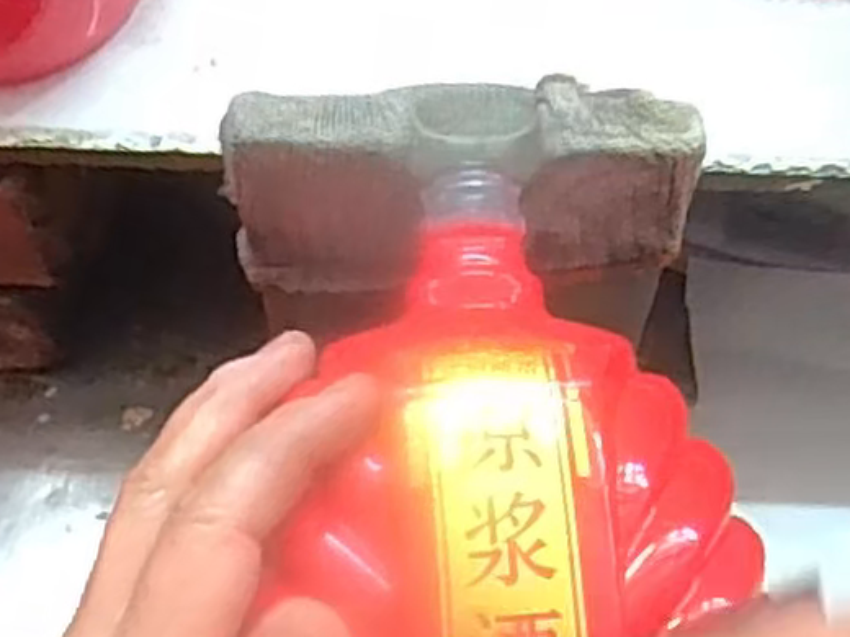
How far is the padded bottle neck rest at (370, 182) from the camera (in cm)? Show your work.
Edges: (223, 194), (691, 200)
Real size ≈ 12.8 cm
Size in pixels = sqrt((691 - 223)^2 + (200 - 194)^2) = 468 px
Focal length ≈ 1150 px
Distance = focal length * real size / size in pixels = 1150 * 12.8 / 468 = 31.5 cm
